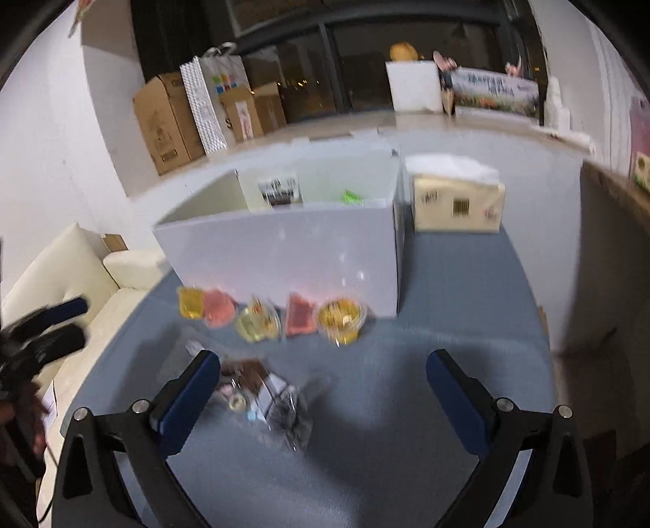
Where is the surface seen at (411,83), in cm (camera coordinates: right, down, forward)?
(28.0, -60.8, 54.9)

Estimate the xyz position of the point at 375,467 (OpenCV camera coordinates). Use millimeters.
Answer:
(39, 130, 136)

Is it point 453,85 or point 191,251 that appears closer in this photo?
point 191,251

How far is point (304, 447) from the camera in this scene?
158mm

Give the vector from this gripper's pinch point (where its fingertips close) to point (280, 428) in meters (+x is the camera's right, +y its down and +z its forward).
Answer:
(-0.032, 0.079, 0.040)

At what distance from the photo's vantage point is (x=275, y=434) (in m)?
0.17

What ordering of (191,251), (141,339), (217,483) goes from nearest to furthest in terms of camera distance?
(217,483), (191,251), (141,339)

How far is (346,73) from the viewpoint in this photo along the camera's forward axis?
721mm

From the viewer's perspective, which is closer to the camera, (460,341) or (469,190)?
(460,341)

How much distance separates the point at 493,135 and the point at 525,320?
1.160 ft

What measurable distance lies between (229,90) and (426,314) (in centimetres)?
92.2

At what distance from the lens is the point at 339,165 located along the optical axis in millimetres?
341

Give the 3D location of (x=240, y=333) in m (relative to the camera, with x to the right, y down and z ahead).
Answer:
(-0.081, 0.054, 0.241)

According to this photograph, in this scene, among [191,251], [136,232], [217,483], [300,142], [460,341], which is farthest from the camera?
[136,232]

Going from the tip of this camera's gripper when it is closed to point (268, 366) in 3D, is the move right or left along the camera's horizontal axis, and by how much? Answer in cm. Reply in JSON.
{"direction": "left", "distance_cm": 5.0}

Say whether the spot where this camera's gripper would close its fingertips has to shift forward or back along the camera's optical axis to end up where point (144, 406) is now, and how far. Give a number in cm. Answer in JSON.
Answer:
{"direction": "back", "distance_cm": 6.9}

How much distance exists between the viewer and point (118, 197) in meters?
0.72

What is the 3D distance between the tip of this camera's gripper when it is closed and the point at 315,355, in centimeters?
9.7

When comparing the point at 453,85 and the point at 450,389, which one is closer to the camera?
the point at 450,389

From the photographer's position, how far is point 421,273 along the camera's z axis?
0.885 feet

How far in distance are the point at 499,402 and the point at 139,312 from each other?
18.00 inches

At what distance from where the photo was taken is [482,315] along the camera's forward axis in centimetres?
20.8

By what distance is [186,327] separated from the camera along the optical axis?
0.28 m

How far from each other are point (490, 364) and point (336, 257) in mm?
164

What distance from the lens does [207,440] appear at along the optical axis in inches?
6.67

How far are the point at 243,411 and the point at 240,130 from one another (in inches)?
35.68

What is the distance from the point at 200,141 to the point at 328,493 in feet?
3.39
